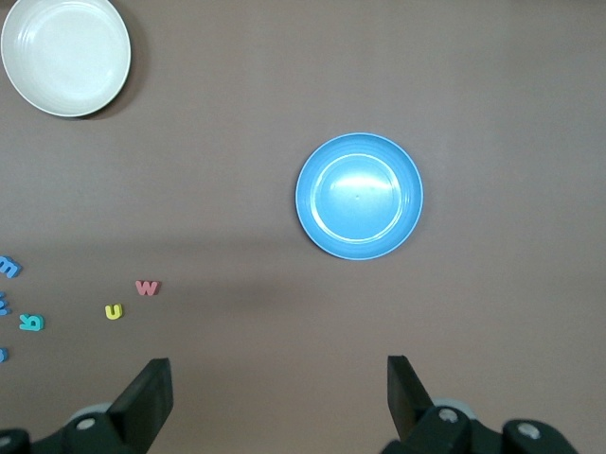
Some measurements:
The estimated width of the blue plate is 199 millimetres.
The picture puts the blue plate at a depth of 585 millimetres.
